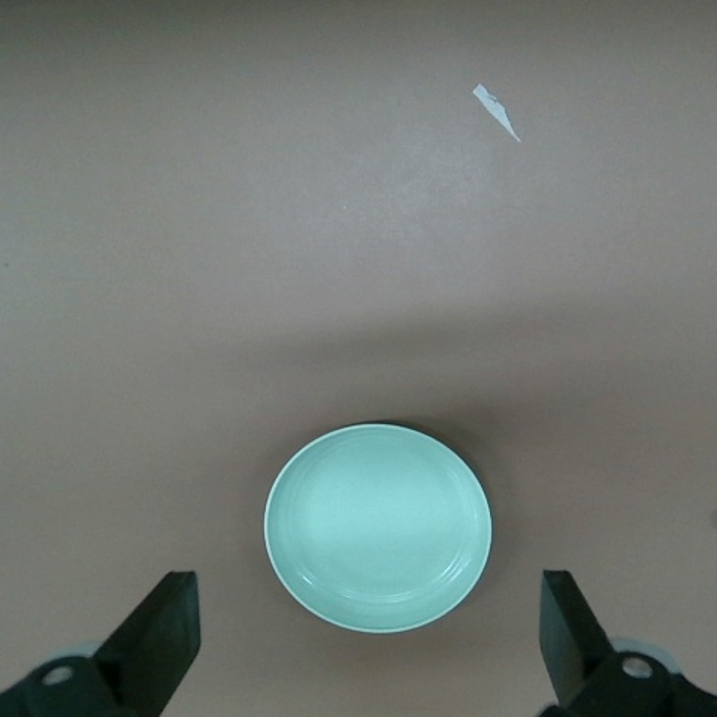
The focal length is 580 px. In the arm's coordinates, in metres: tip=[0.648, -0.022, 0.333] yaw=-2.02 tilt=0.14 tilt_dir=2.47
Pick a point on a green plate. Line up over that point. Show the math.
Green plate: pixel (377, 526)
Spot straight below the gripper: (407, 348)
Offset right in the picture: about -0.031 m
Offset up in the picture: about -0.163 m
Picture right, in the arm's axes = (cos(yaw), sin(yaw)) = (cos(-2.02), sin(-2.02)) = (-0.434, -0.901)
Picture up, in the arm's axes = (-sin(yaw), cos(yaw)) = (0.901, -0.434)
Move = offset right * picture right + offset up * picture up = -0.031 * (-0.434, -0.901) + (-0.163) * (0.901, -0.434) = (-0.133, 0.099) m
Goal = tip + move = (0.648, -0.022) + (-0.133, 0.099) = (0.515, 0.077) m
Length of the move = sqrt((-0.133)^2 + 0.099^2) = 0.166 m
Lined up before the move (within 0.02 m)? 0.166 >= 0.02, so no
